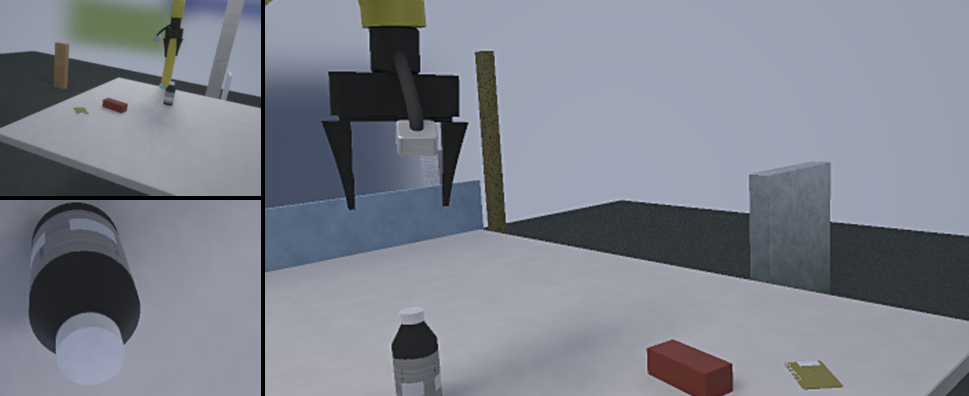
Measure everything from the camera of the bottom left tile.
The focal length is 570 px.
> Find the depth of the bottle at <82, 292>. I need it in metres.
0.258
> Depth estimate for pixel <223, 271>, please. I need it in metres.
0.385
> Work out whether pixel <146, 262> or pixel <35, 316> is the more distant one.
pixel <146, 262>
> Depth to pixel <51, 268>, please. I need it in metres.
0.272
